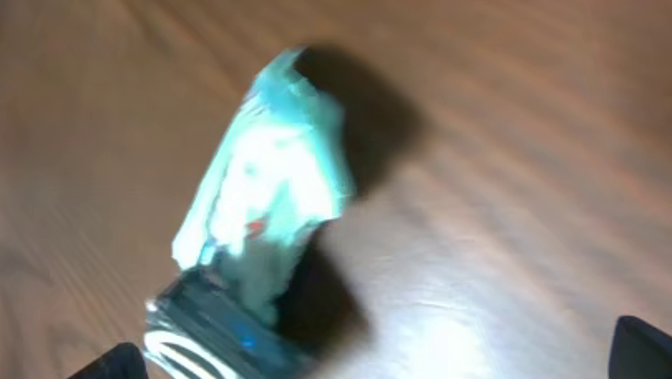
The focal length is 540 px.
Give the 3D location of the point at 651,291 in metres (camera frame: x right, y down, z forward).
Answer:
(0.099, 0.032, 0.163)

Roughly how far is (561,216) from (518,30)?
66mm

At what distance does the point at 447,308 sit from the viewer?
20.4 centimetres

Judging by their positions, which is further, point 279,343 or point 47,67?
point 47,67

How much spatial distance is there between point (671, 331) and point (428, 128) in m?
0.105

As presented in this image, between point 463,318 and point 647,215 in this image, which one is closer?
point 647,215

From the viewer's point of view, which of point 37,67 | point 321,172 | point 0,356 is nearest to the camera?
point 321,172

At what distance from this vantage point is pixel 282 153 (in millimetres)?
207

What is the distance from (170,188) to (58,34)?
142 mm

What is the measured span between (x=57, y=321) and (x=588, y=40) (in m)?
0.358

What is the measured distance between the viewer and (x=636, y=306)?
0.545ft

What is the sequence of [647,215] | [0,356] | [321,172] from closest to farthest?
1. [647,215]
2. [321,172]
3. [0,356]

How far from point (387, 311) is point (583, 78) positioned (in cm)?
11.5

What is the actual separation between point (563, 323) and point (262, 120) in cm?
13.2

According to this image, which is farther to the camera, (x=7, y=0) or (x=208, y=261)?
(x=7, y=0)

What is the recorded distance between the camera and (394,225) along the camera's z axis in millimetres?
215

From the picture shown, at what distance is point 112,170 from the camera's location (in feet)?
1.058

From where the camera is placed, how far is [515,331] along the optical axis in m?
0.189

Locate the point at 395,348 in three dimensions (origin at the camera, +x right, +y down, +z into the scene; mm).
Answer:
(25, 64, 218)

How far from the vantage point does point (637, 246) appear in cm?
16.5

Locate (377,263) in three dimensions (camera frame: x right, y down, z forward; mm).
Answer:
(17, 30, 220)

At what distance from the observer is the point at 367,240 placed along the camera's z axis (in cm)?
22.2

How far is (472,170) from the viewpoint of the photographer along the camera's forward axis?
0.195m
